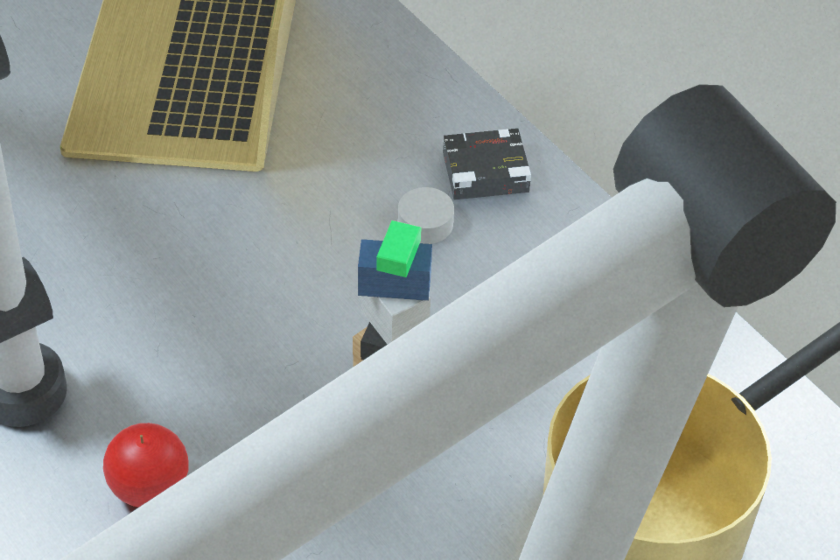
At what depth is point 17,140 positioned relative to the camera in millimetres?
2036

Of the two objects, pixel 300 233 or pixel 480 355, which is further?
pixel 300 233

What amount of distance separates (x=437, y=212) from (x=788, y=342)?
1129 mm

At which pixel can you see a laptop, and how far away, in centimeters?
[180, 83], 208.2 centimeters

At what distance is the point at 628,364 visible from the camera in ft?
3.884

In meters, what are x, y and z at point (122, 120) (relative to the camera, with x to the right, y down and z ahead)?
(-0.331, -0.178, 2.043)

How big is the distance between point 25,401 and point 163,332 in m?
0.168

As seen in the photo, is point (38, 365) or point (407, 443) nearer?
point (407, 443)

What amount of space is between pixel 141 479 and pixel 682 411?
0.639 metres

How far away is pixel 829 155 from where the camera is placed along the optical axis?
3.182 m

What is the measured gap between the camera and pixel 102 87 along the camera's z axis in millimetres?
2076

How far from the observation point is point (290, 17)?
6.896 ft

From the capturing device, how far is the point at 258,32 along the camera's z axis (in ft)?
7.024

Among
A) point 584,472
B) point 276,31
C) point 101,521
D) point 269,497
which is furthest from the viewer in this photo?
point 276,31

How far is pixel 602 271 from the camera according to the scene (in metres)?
1.076

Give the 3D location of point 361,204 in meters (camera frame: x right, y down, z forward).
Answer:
(-0.063, -0.082, 1.985)

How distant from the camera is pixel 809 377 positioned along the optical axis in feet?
9.397

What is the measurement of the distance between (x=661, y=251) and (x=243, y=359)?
32.84 inches
